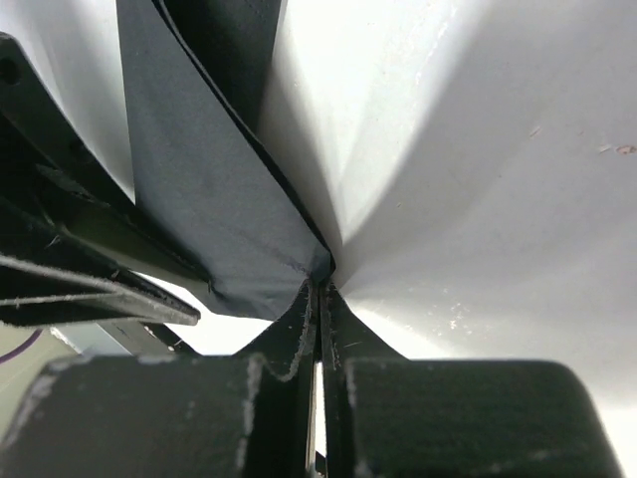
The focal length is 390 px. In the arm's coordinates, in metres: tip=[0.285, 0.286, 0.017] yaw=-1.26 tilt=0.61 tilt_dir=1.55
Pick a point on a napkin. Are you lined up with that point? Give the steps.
Napkin: pixel (208, 200)
Where the gripper would land if lowered straight down: (323, 281)
Error right in the picture ≈ -0.046 m
Error up in the picture ≈ 0.025 m
Picture right, in the arm's axes = (cos(yaw), sin(yaw)) = (cos(-1.26), sin(-1.26)) = (0.306, -0.952)
Picture up, in the arm's axes = (-sin(yaw), cos(yaw)) = (0.952, 0.306)
Move = error right × picture right + error up × picture up = -0.046 × (0.306, -0.952) + 0.025 × (0.952, 0.306) = (0.010, 0.051) m
Target = tip + move = (0.285, 0.286) + (0.010, 0.051) = (0.295, 0.337) m
Length of the move = √(0.010² + 0.051²) = 0.052 m
Lined up (within 0.02 m)? 0.052 ≥ 0.02, so no
